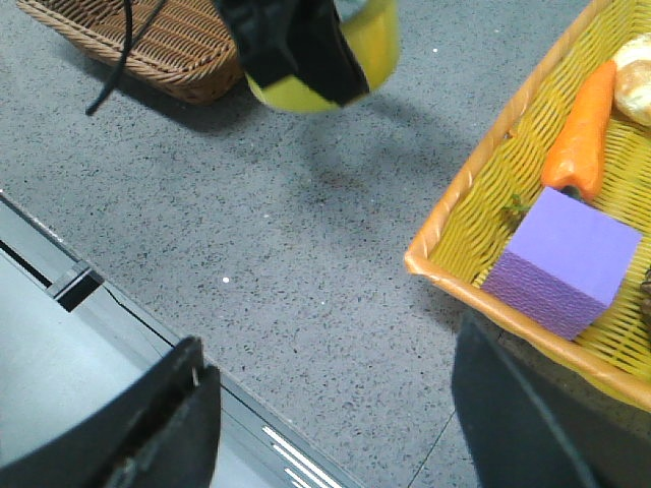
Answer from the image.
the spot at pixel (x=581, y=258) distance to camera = 0.280 m
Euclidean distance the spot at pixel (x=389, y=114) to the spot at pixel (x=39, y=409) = 1.120 m
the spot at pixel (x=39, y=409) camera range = 1.157 m
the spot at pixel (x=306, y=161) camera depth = 0.428 m
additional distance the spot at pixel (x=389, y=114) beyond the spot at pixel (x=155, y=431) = 0.375 m
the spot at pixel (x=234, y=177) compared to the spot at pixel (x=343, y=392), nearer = the spot at pixel (x=343, y=392)
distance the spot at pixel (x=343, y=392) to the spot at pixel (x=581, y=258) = 0.160 m
